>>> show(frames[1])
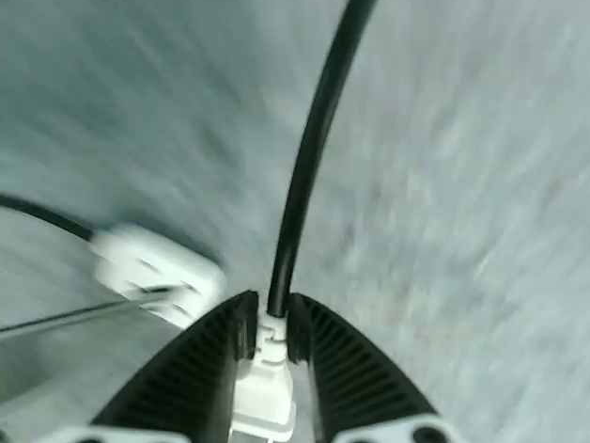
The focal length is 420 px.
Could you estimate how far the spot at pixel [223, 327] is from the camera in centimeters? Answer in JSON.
{"estimate_cm": 10.9}
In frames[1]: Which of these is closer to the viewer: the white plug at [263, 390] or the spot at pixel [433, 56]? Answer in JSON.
{"estimate": "white plug at [263, 390]"}
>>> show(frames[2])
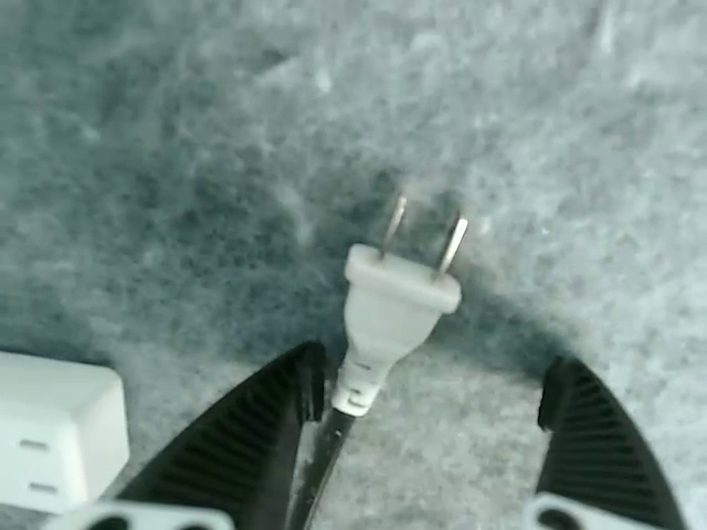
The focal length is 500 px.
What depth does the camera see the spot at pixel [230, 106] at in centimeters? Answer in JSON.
{"estimate_cm": 10.6}
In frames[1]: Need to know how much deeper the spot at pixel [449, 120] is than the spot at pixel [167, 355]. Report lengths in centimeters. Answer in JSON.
{"estimate_cm": 10.9}
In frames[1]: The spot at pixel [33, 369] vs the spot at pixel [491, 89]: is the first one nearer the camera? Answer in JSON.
{"estimate": false}
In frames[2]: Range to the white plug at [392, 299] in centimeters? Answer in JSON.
{"estimate_cm": 11.2}
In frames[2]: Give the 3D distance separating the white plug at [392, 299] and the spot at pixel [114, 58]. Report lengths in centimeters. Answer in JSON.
{"estimate_cm": 7.8}
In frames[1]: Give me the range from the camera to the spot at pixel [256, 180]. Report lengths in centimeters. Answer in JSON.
{"estimate_cm": 21.1}
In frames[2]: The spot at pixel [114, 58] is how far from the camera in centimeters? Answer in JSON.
{"estimate_cm": 10.4}
